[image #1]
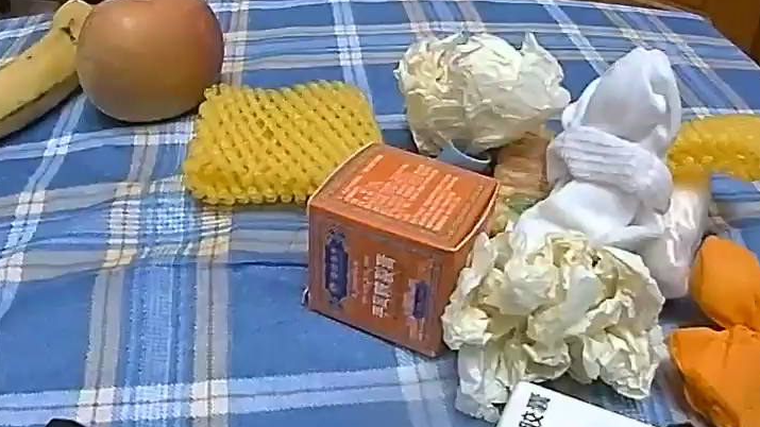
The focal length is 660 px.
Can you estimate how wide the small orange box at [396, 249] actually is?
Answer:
4.9 centimeters.
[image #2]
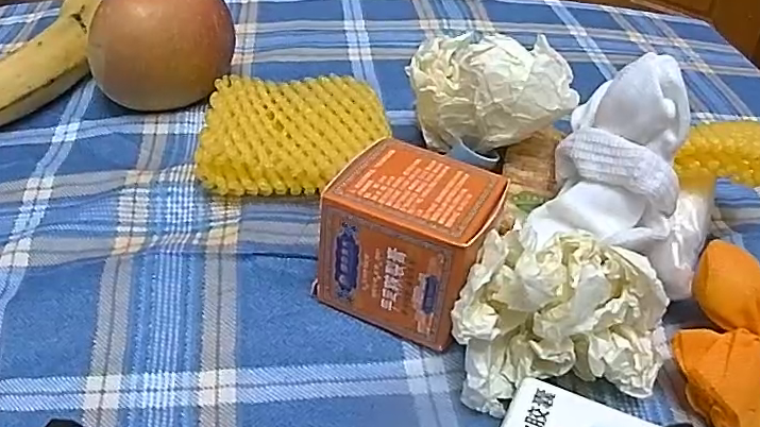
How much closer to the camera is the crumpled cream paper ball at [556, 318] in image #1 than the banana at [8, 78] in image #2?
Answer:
10.5 centimeters.
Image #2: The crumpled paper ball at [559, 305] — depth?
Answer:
17.6 centimeters.
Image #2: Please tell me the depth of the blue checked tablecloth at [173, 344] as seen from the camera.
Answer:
20.5 centimeters.
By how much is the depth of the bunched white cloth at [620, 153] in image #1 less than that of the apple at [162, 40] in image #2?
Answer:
6.8 centimeters.
